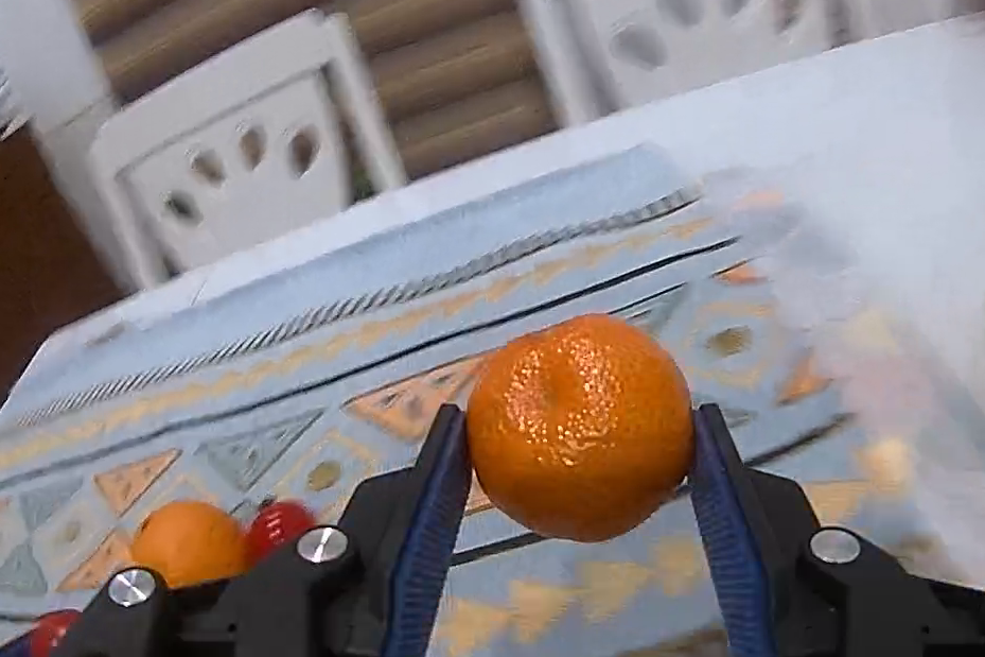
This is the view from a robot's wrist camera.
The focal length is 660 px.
- How wide is the mandarin, so I know how far to open the claw?
A. 0.8 in B. 3.2 in C. 1.6 in D. 0.4 in
- C
